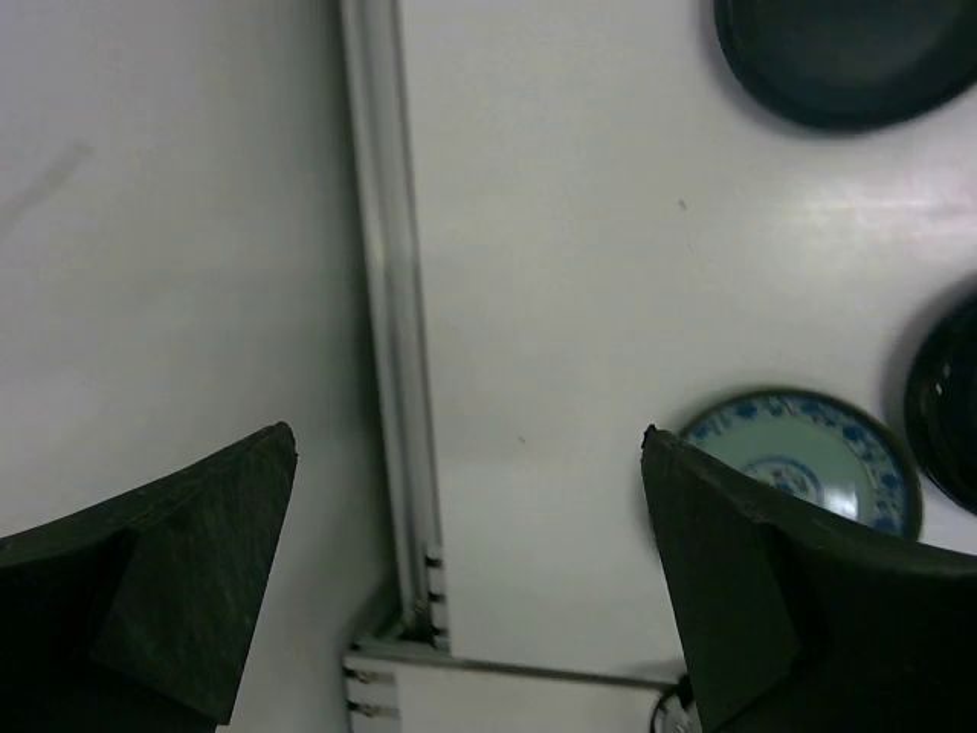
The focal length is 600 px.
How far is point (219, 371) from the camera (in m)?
0.360
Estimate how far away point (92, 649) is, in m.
0.074
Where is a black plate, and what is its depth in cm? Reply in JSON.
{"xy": [848, 52], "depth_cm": 30.9}
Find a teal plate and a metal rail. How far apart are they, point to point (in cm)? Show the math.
Teal plate: at (794, 460), depth: about 35.7 cm
Metal rail: at (390, 306), depth: about 44.8 cm
Offset in the image plane: about 27.8 cm
Depth offset = 44.8 - 35.7 = 9.1 cm
Straight-line distance = sqrt(offset in the image plane^2 + depth offset^2) = sqrt(27.8^2 + 9.1^2) = 29.3 cm
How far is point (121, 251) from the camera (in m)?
0.295
